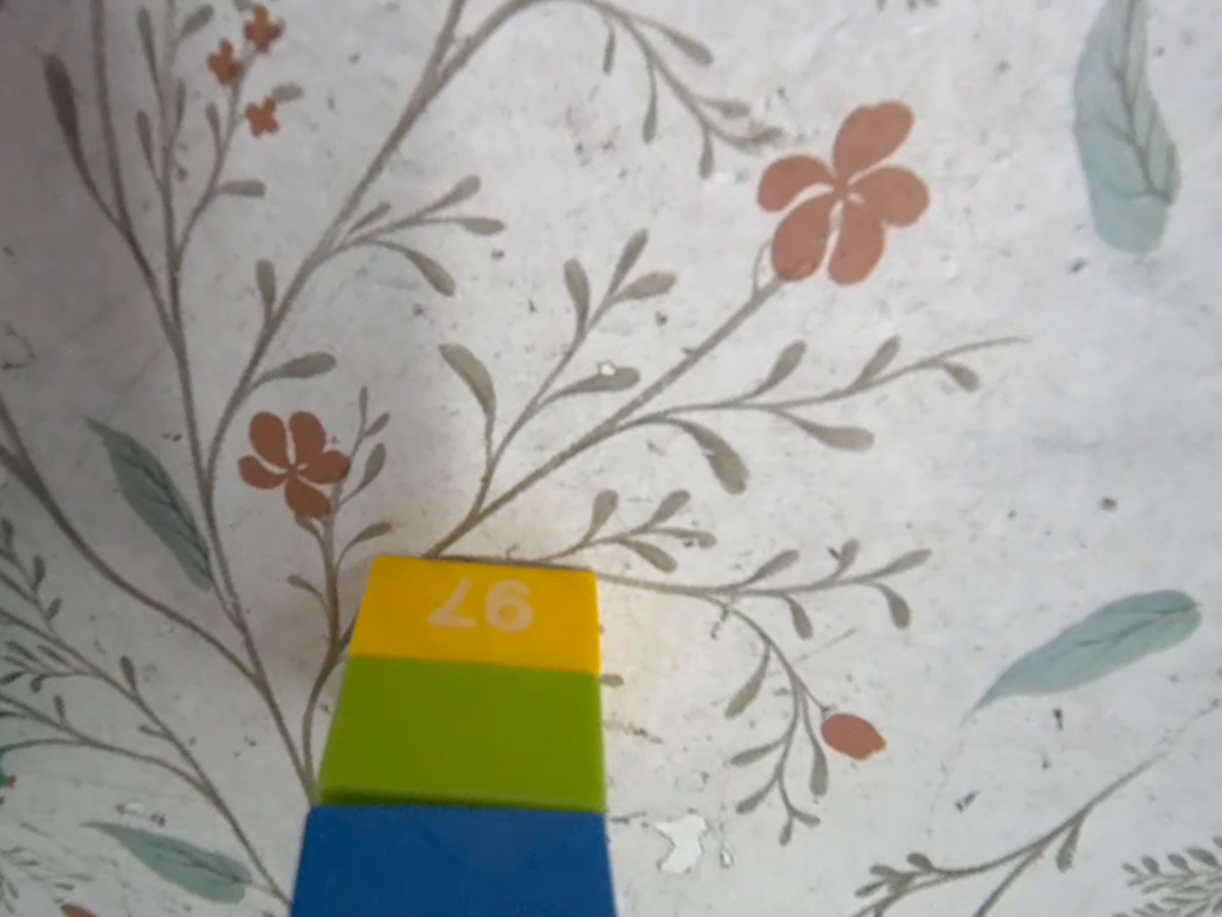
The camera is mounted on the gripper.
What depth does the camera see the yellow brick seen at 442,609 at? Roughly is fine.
Depth: 12 cm.
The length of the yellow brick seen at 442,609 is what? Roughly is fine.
Roughly 3 cm at its longest.
